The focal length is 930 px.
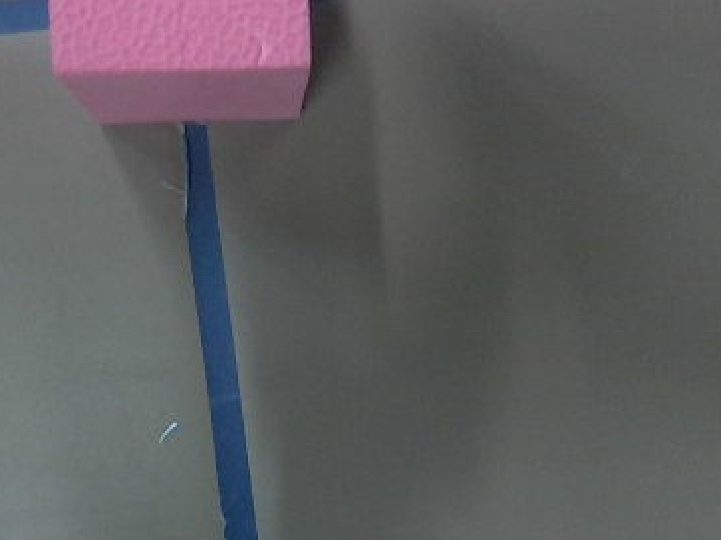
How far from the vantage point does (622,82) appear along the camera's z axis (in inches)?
11.33

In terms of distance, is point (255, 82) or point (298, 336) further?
point (298, 336)

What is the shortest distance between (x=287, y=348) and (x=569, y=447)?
0.09m

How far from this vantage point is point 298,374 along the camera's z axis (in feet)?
0.93

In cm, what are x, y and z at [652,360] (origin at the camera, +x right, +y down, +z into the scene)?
(8.9, 2.8, 29.2)

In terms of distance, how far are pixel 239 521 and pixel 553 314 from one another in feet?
0.38

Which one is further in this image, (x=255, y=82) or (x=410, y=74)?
(x=410, y=74)

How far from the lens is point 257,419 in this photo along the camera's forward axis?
282 millimetres

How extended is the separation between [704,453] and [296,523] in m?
0.13

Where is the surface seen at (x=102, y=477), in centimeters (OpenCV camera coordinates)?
(-8.0, 6.4, 27.8)

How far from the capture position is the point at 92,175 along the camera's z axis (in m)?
0.28

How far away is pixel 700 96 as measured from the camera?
0.29 metres

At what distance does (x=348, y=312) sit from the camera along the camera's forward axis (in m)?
0.28

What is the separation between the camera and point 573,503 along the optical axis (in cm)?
29.1

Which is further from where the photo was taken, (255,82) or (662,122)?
(662,122)

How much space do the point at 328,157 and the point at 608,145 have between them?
0.274 feet

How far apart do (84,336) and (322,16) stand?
0.394ft

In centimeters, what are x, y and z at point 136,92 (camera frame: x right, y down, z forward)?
(-6.0, -4.8, 25.0)

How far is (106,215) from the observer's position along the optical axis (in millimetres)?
277

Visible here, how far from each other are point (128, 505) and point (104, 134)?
11.4 centimetres

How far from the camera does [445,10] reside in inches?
11.24
